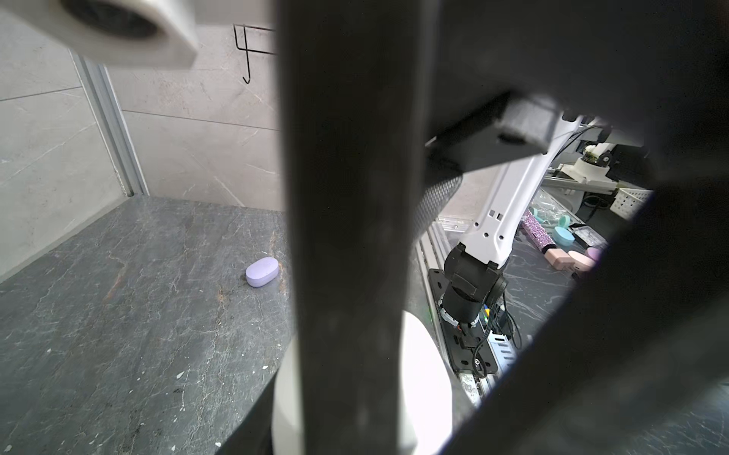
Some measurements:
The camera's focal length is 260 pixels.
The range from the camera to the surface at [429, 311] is 46.9 centimeters.
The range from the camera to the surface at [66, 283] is 41.7 centimeters.
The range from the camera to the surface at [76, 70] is 51.6 centimeters.
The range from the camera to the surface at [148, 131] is 62.0 centimeters.
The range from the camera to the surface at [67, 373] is 31.9 centimeters.
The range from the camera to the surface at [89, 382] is 31.5 centimeters.
